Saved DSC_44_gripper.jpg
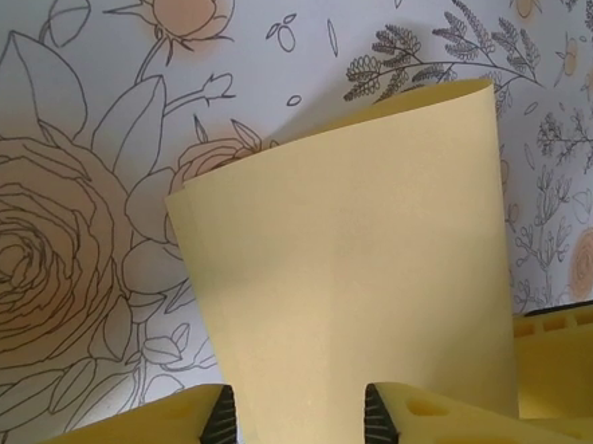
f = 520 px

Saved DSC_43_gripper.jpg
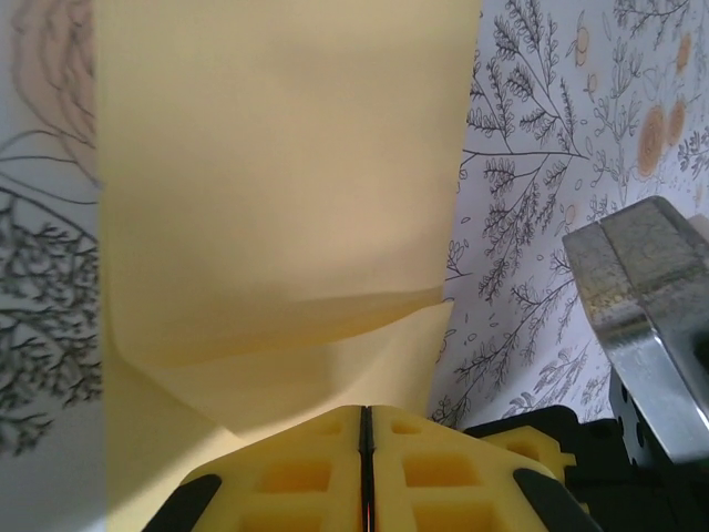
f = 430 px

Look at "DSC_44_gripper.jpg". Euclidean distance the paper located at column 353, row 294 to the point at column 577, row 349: 9.3 centimetres
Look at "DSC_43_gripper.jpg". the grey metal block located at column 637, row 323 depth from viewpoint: 7.2 centimetres
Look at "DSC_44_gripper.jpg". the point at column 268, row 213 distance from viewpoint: 11.6 centimetres
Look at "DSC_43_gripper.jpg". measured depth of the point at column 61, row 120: 6.6 centimetres
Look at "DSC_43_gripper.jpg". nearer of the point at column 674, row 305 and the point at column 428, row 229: The point at column 674, row 305
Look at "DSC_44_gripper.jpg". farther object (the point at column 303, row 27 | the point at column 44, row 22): The point at column 303, row 27
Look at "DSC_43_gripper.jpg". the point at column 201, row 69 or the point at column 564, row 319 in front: The point at column 201, row 69
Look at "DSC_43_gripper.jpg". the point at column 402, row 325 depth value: 12.8 centimetres
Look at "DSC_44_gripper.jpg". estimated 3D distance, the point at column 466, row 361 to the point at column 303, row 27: 10.2 centimetres
